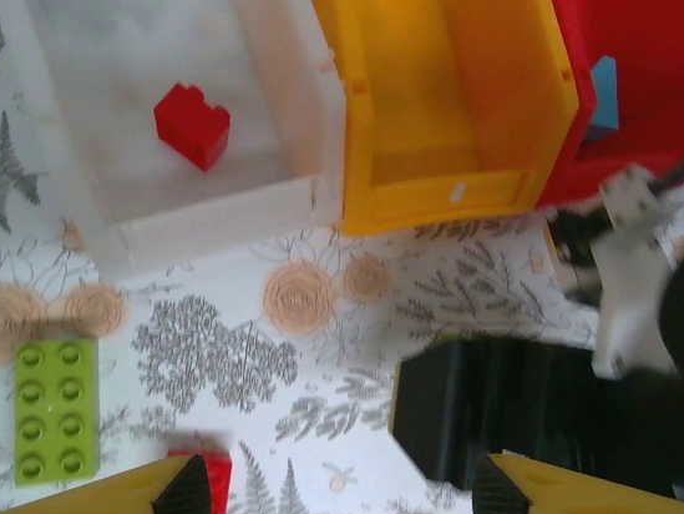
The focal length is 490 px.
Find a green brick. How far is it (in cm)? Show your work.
Pixel: (56, 406)
Edges: (55, 340), (58, 482)
Size in the image = sqrt((58 - 55)^2 + (482 - 340)^2) = 142 px
Actual size ≈ 6.3 cm
Depth = focal length * actual size / size in the image = 490 * 6.3 / 142 = 21.7 cm
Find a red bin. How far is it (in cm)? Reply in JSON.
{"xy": [664, 75], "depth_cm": 30.9}
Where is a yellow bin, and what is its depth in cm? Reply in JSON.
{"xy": [452, 187], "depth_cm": 25.8}
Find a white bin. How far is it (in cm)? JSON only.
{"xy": [290, 200], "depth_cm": 23.5}
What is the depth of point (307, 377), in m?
0.27
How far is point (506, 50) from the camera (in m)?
0.27
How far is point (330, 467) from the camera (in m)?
0.27
